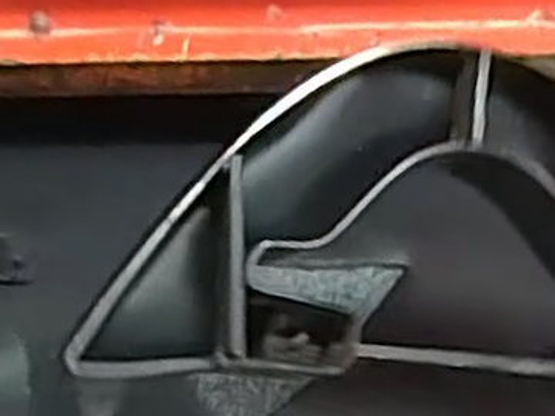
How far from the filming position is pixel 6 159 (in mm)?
516

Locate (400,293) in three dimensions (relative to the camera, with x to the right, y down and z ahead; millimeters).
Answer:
(57, 41, 523)

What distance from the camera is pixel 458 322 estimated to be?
52.6 centimetres

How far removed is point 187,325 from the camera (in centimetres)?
33.8

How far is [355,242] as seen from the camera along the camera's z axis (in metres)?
0.521

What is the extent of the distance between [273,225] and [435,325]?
0.192 meters

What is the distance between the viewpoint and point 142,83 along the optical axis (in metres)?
0.503

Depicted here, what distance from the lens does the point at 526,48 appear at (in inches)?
20.71

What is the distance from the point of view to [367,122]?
0.373 metres

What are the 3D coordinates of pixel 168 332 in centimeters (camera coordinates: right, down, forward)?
(-3.4, 3.9, 33.5)

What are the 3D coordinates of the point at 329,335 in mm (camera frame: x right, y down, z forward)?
(16, 41, 349)

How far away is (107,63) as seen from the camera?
1.621ft

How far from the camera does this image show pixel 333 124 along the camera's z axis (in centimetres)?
36.8
